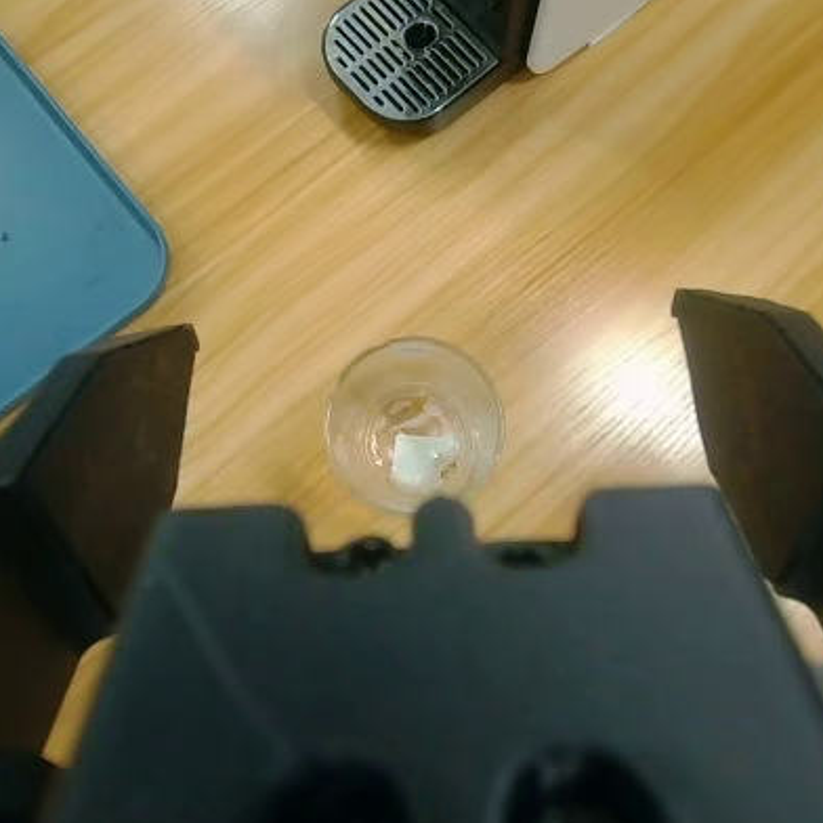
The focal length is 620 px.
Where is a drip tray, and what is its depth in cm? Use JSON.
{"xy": [402, 53], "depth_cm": 34.4}
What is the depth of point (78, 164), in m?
0.35
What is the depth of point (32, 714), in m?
0.08
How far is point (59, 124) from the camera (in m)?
0.35
